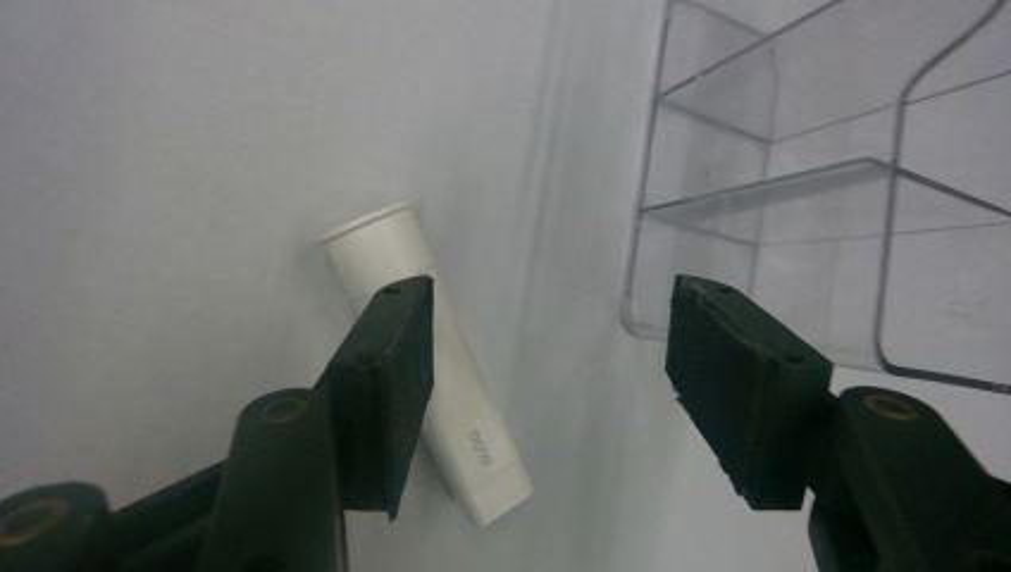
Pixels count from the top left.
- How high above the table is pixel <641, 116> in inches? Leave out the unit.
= 0.0
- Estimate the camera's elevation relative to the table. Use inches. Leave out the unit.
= 6.1
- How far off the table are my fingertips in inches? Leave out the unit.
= 2.0
